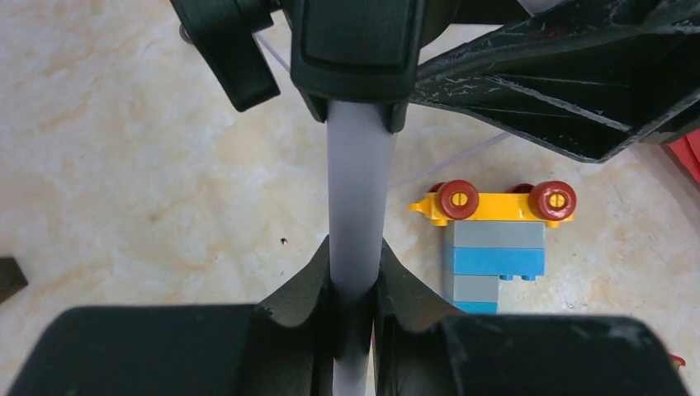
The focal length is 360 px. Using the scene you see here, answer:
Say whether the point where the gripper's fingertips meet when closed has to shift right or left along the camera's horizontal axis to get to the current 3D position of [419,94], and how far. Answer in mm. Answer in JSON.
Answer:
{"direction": "right", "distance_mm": 24}

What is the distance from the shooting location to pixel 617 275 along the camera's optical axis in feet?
0.924

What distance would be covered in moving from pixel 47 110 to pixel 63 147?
0.132 feet

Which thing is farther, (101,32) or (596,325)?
(101,32)

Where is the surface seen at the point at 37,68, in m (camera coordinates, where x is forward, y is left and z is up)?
(0.333, 0.300, 0.123)

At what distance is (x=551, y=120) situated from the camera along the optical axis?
0.133 meters

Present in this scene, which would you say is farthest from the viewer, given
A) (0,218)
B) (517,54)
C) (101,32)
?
(101,32)

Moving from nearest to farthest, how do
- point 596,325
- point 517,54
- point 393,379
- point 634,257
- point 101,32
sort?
1. point 596,325
2. point 393,379
3. point 517,54
4. point 634,257
5. point 101,32

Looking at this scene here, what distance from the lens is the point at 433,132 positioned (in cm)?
30.7

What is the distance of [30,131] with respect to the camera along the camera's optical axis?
0.322 metres

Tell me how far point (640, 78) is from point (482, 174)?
195 millimetres

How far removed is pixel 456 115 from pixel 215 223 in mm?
226

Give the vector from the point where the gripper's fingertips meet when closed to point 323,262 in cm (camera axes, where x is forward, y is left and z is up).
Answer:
(-3.9, 1.0, -0.1)

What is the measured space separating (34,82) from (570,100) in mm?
435

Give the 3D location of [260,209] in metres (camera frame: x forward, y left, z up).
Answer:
(0.302, 0.081, -0.010)

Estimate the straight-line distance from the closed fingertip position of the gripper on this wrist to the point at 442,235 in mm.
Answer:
160

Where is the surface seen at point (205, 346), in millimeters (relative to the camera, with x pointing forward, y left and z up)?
(32, 13, -13)

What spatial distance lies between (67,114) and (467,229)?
36.5 centimetres

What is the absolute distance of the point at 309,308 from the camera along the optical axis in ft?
0.251

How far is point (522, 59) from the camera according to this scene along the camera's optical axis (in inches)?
4.34

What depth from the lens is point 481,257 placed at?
248mm

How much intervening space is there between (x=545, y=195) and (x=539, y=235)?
31mm

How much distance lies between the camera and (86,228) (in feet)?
1.000

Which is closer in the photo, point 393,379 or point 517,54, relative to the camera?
point 393,379

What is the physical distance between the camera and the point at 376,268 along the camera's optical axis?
92 mm

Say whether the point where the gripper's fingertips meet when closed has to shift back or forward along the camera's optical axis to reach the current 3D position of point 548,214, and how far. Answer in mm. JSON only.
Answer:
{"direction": "forward", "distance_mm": 86}

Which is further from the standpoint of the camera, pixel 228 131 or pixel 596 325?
pixel 228 131
